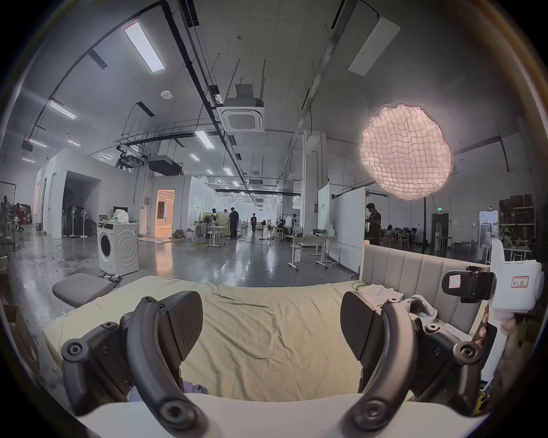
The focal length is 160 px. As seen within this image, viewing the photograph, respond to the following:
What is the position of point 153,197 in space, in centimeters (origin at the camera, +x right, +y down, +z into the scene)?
(-586.0, -108.8, 645.4)

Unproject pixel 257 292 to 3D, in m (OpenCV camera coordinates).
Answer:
(-0.124, 0.536, 1.117)

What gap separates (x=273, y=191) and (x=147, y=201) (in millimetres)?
6313

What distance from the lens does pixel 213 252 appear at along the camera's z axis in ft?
15.76

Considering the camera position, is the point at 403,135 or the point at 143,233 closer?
the point at 403,135

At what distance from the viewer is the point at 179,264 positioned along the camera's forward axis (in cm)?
311.6

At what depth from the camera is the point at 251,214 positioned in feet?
25.55

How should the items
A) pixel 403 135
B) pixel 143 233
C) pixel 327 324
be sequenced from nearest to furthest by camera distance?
pixel 327 324, pixel 403 135, pixel 143 233

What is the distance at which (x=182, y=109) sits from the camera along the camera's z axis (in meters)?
4.46

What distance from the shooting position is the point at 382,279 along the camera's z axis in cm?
104.9

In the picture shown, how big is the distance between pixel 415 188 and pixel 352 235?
2.41 meters

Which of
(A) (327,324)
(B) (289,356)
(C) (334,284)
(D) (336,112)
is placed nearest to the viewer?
(B) (289,356)

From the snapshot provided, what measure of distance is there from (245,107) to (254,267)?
3.44m

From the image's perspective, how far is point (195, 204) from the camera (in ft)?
23.37

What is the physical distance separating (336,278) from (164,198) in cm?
794.2

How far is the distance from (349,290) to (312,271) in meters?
2.22

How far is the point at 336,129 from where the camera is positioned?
593.6 cm

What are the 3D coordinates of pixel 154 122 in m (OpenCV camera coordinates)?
(-5.044, -4.110, 4.817)

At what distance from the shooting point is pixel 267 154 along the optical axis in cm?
822.5

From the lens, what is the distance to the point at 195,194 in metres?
7.06

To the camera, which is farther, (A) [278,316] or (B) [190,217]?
(B) [190,217]

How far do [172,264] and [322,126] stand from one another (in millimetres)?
7062

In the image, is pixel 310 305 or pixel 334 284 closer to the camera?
pixel 310 305
